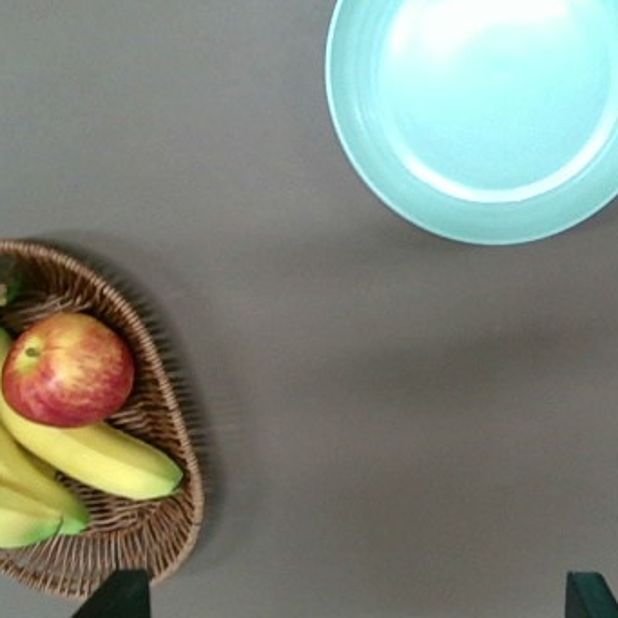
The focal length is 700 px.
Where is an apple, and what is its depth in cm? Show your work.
Location: (66, 377)
Opposite edges: (67, 312), (67, 426)
Apparent span = 426 − 312 = 114 px
Actual span ≈ 7.2 cm
Distance from the camera = focal length × actual span ÷ apparent span = 700 × 7.2 ÷ 114 = 44.2 cm
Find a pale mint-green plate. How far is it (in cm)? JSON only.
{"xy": [501, 42], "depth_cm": 41.2}
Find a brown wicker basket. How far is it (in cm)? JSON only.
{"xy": [151, 535], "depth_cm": 53.2}
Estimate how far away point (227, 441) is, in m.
0.517
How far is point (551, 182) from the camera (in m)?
0.430
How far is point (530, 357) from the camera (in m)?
0.476
